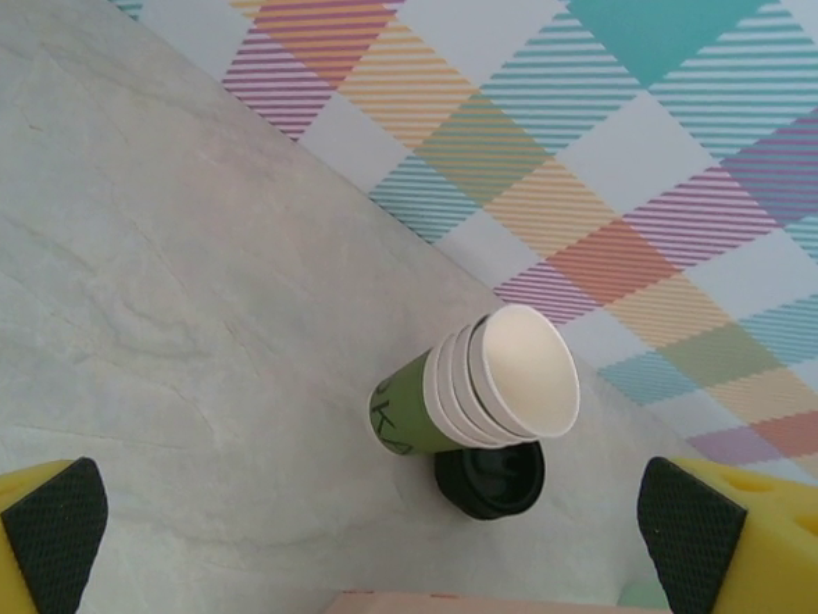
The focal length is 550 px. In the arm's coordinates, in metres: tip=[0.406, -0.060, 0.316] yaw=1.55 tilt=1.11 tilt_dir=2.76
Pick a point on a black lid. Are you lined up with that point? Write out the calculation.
Black lid: pixel (489, 482)
Going straight down, the gripper lands at: (62, 572)
Gap right in the picture ≈ 0.301 m
Gap up in the picture ≈ 0.072 m
Picture right, in the arm's axes = (cos(yaw), sin(yaw)) = (cos(1.55), sin(1.55)) = (0.021, 1.000)
Picture up, in the arm's axes = (-sin(yaw), cos(yaw)) = (-1.000, 0.021)
Move = gap right × picture right + gap up × picture up = 0.301 × (0.021, 1.000) + 0.072 × (-1.000, 0.021) = (-0.066, 0.303) m
Goal = tip + move = (0.406, -0.060) + (-0.066, 0.303) = (0.340, 0.243) m
Length of the move = √((-0.066)² + 0.303²) = 0.310 m
Lined up (within 0.02 m)? 0.310 ≥ 0.02, so no
